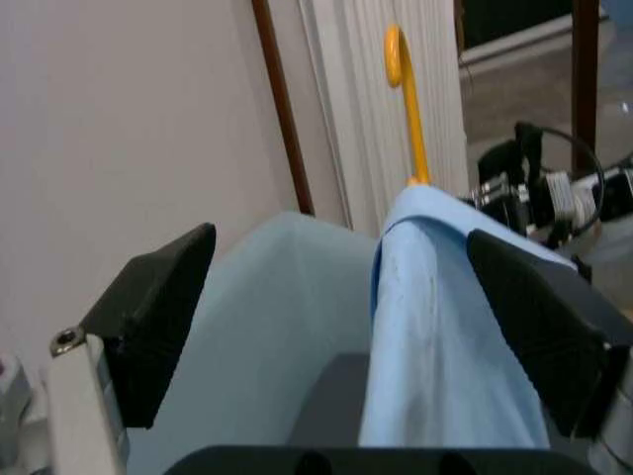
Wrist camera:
Range to pixel (175, 452)? Use a full sentence.
=> Pixel (175, 452) sits 59.1 cm from the camera.
